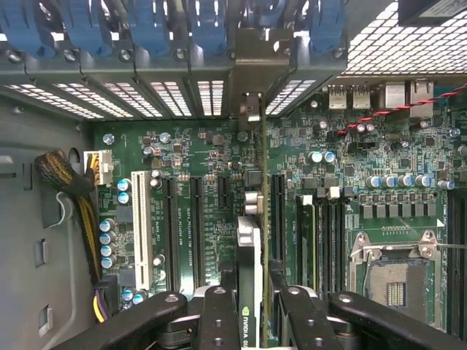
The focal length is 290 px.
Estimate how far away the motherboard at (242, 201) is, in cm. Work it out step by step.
True span ≈ 27.9 cm
Edge pixels: (99, 192), (452, 215)
Span in pixels = √((452 - 99)² + (215 - 192)²) = 354 px
Depth = focal length × true span / span in pixels = 290 × 27.9 / 354 = 22.9 cm
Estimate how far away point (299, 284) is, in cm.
22.3
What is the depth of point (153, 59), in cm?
10.8
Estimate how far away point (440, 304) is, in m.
0.233
